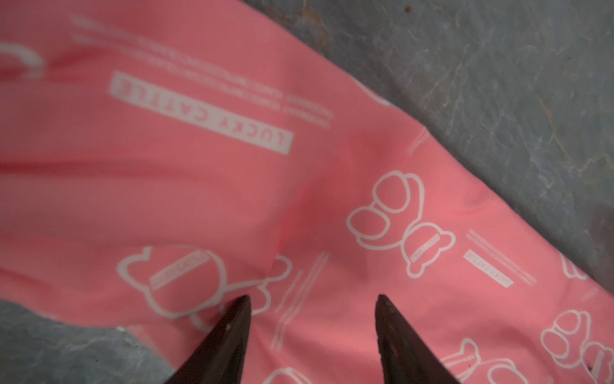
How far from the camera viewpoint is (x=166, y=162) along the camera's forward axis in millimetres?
84

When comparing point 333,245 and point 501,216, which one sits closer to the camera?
point 333,245

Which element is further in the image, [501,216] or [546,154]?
[546,154]

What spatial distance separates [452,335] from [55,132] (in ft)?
0.680

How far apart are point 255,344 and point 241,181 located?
7.0 cm

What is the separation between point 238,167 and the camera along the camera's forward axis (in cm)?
9.2

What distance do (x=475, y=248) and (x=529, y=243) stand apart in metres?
0.049

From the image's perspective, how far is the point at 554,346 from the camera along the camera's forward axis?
15.2cm

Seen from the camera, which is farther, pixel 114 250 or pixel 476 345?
pixel 476 345

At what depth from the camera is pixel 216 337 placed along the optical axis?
0.070 meters

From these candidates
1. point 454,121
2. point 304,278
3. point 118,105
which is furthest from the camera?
point 454,121

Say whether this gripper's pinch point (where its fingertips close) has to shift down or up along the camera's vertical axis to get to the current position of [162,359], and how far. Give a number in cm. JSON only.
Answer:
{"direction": "down", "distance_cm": 1.9}

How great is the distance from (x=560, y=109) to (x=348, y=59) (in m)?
0.178

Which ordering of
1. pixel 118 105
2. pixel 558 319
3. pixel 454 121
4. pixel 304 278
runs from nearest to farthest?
pixel 118 105, pixel 304 278, pixel 454 121, pixel 558 319

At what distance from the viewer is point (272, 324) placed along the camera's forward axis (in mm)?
102

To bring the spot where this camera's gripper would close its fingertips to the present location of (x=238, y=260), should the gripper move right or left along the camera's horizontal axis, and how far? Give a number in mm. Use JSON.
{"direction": "left", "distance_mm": 31}

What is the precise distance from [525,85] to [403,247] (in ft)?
0.459

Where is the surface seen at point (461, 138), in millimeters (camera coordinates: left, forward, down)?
(-95, 133, -28)

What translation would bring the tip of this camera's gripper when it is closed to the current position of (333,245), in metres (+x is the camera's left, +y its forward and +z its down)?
(-0.013, 0.015, -0.023)

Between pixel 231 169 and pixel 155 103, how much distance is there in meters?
0.035

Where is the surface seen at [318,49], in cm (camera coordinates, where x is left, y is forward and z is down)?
(-0.5, 10.2, -6.1)

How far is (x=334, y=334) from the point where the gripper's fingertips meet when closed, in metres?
0.029

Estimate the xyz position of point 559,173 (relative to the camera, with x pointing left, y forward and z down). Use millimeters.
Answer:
(-195, 166, -10)

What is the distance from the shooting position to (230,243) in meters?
0.092

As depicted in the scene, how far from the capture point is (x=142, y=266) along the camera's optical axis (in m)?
0.083

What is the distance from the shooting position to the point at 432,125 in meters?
0.125

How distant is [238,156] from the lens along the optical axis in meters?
0.092
